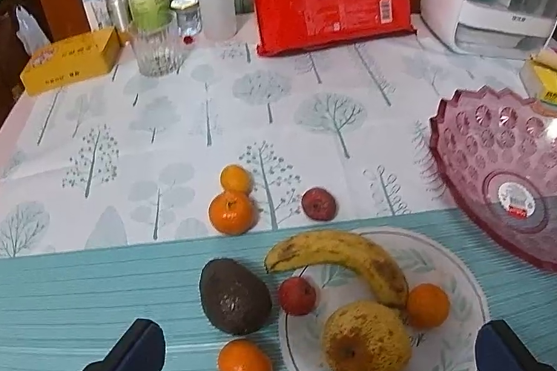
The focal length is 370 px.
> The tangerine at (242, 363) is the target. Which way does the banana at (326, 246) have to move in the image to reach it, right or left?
Left
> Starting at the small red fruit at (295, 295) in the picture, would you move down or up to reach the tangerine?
Down
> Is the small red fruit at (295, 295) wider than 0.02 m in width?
Yep
